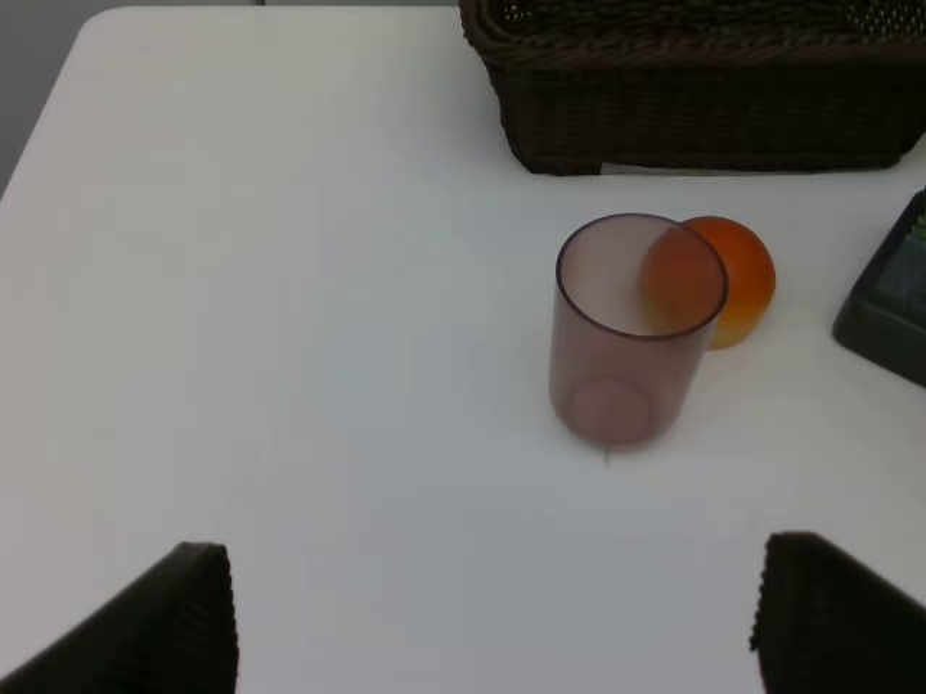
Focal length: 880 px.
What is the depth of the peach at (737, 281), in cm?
45.1
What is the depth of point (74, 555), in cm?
40.1
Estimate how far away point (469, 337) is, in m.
0.468
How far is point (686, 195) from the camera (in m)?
0.525
